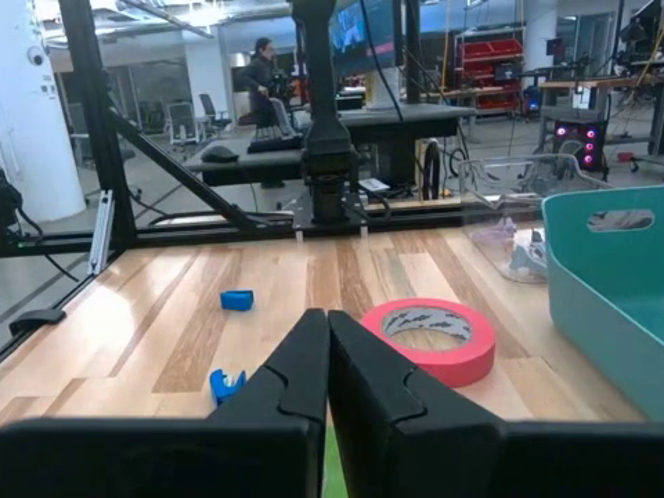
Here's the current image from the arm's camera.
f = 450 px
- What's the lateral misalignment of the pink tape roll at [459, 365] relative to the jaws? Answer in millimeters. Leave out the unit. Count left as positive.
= -130
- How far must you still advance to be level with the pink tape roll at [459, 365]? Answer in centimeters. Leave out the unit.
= 20.9
